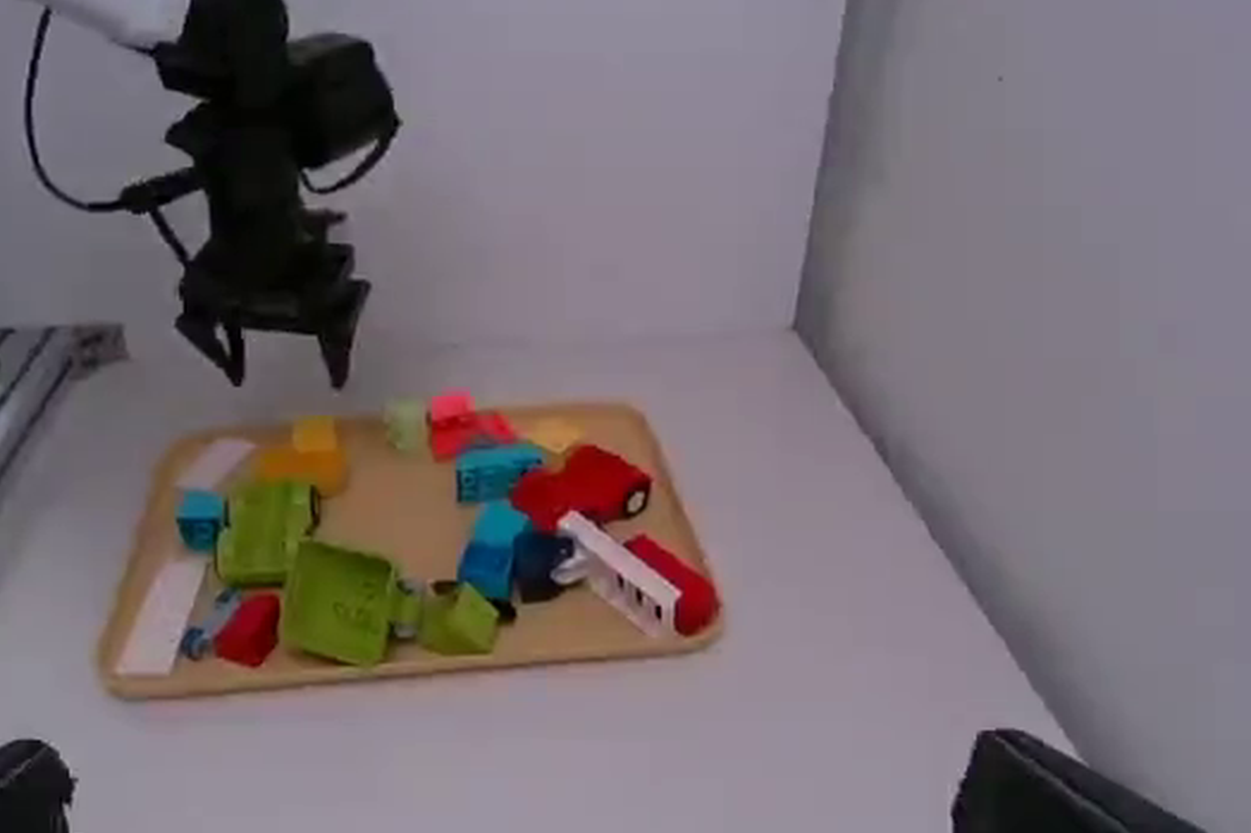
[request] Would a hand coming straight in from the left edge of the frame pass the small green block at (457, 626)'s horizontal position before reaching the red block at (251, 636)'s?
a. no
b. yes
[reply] a
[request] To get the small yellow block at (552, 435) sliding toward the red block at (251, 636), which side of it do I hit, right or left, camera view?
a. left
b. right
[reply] b
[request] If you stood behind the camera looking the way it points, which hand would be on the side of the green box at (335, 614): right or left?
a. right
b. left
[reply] b
